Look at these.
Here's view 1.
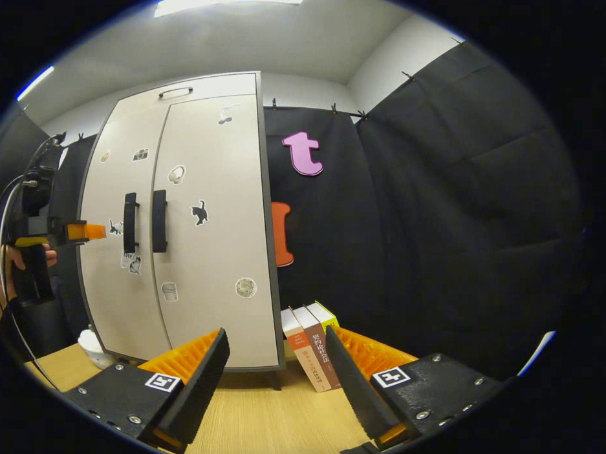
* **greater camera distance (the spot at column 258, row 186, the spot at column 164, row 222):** The spot at column 258, row 186.
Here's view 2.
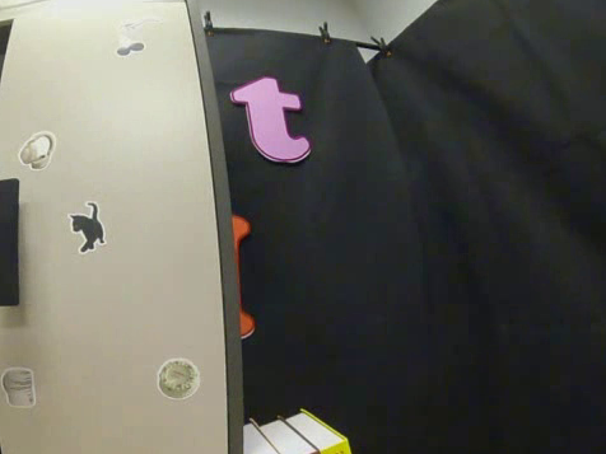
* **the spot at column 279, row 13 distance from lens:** 1843 millimeters.
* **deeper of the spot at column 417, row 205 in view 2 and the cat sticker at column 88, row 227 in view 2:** The spot at column 417, row 205 in view 2.
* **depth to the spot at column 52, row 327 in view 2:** 336 millimeters.
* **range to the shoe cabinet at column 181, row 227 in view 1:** 379 millimeters.
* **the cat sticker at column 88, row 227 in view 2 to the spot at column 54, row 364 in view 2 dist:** 169 millimeters.
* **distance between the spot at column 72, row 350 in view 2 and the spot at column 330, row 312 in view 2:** 678 millimeters.
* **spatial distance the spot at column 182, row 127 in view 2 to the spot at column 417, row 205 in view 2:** 800 millimeters.
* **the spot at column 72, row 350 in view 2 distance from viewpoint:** 337 millimeters.
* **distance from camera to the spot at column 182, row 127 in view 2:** 439 millimeters.
